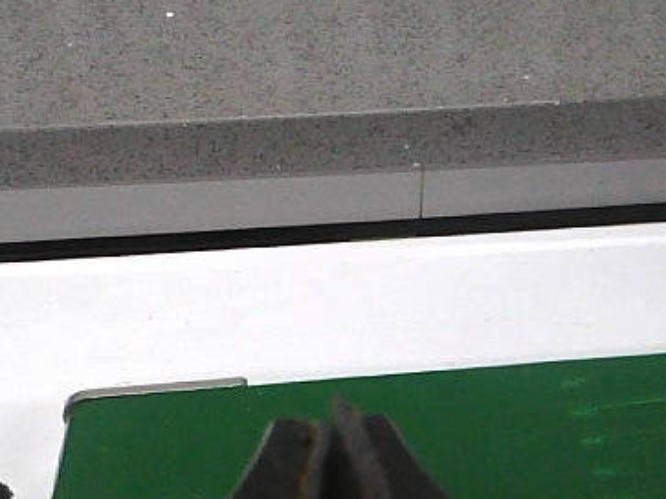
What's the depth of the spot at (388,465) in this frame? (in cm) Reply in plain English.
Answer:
Seen from the camera, the spot at (388,465) lies at a depth of 10.0 centimeters.
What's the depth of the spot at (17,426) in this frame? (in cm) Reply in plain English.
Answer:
Seen from the camera, the spot at (17,426) lies at a depth of 47.0 centimeters.
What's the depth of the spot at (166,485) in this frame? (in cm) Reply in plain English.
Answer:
Seen from the camera, the spot at (166,485) lies at a depth of 35.5 centimeters.
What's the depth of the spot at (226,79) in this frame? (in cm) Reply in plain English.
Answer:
Seen from the camera, the spot at (226,79) lies at a depth of 56.4 centimeters.
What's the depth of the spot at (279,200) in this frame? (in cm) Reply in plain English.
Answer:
Seen from the camera, the spot at (279,200) lies at a depth of 57.4 centimeters.
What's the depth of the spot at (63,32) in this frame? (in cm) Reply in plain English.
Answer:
Seen from the camera, the spot at (63,32) lies at a depth of 63.0 centimeters.
